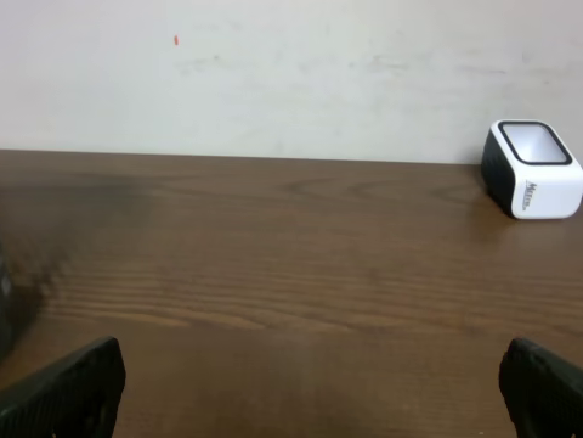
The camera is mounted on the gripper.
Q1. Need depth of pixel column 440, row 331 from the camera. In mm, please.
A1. around 314 mm

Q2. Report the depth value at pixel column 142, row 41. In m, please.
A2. around 0.541 m

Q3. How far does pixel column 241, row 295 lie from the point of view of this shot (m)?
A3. around 0.353 m

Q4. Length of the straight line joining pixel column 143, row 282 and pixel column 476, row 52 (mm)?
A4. around 494 mm

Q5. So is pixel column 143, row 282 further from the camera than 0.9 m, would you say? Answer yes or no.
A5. no

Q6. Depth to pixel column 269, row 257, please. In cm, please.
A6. around 40.0 cm

